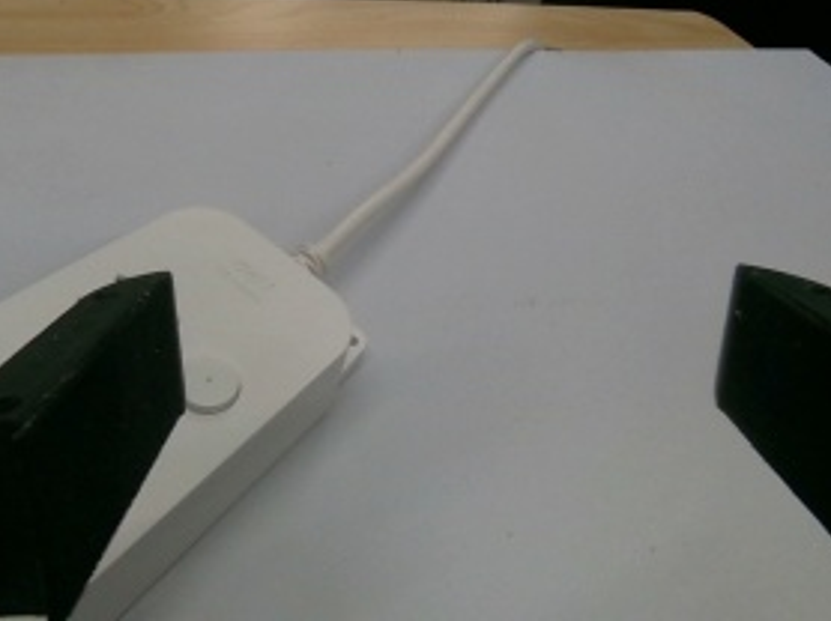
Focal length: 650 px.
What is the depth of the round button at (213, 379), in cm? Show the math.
Actual size ≈ 1.3 cm
Edges: (213, 359), (213, 413)
Size in the image = 413 − 359 = 54 px
Depth = focal length × actual size / size in the image = 650 × 1.3 / 54 = 15.6 cm
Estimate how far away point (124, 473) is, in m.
0.08
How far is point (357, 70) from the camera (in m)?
0.32
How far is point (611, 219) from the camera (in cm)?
29.5
